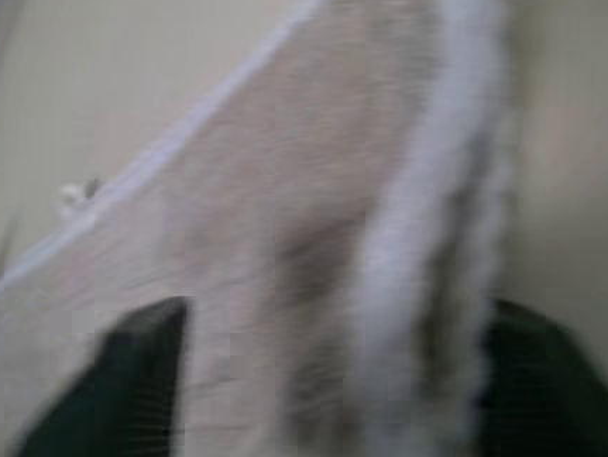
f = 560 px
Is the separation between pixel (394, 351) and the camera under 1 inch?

no

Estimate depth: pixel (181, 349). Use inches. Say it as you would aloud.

four inches

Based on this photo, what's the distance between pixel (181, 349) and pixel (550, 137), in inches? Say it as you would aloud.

three inches

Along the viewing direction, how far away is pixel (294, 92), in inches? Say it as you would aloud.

five inches

